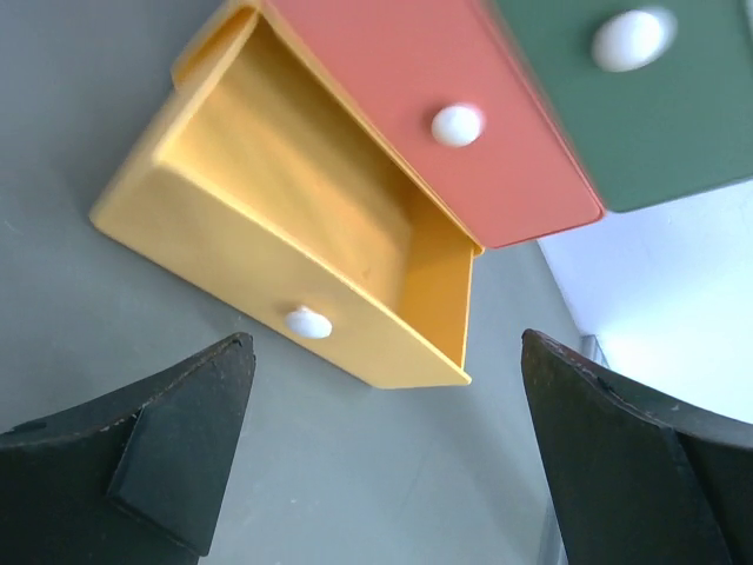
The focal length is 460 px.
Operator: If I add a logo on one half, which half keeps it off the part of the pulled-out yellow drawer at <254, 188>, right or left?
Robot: right
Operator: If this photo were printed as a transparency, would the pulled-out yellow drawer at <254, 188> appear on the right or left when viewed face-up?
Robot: left
